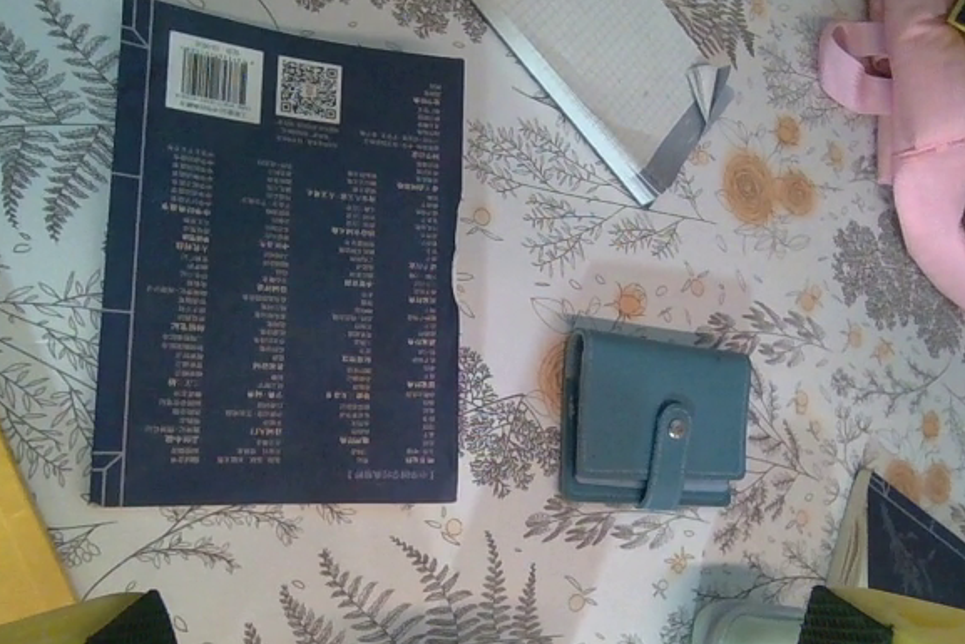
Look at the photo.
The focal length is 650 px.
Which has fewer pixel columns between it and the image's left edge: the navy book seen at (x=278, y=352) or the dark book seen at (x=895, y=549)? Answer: the navy book
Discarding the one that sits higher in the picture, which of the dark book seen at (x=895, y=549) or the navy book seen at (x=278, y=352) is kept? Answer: the dark book
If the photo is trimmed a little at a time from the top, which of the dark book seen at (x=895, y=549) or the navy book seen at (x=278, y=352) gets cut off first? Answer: the navy book
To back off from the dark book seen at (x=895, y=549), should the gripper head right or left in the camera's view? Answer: left
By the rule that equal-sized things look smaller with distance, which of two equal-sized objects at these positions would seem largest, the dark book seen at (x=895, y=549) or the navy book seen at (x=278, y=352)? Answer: the navy book
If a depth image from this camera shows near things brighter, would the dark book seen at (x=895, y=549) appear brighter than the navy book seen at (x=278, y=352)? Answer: no
